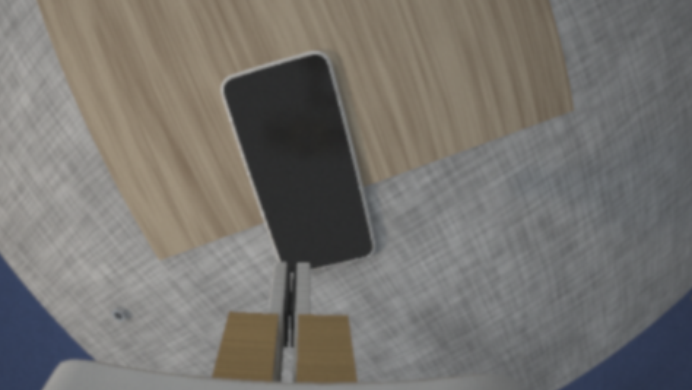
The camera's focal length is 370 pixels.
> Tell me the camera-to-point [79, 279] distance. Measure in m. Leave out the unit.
0.27
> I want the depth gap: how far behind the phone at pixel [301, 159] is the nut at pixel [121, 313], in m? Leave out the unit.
0.04
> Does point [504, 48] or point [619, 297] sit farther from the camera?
point [619, 297]
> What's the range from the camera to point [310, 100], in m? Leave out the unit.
0.22
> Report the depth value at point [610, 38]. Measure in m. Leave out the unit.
0.23
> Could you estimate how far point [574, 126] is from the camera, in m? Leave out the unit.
0.25
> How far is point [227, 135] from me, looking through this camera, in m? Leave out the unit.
0.23
